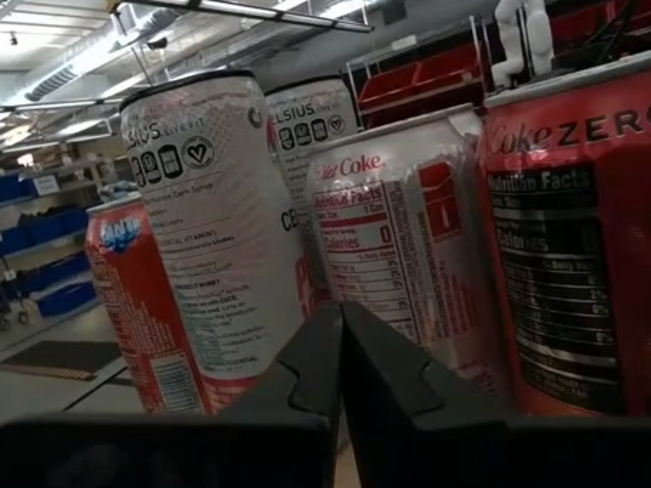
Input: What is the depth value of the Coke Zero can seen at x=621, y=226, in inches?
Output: ~4.3 in
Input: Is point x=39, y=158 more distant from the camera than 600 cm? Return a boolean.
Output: false
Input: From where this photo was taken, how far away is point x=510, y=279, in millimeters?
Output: ~136 mm
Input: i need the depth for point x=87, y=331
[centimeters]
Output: ~354.5 cm
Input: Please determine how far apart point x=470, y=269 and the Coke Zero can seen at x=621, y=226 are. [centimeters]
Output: ~5.2 cm
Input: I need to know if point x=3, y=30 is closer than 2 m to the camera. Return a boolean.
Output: false
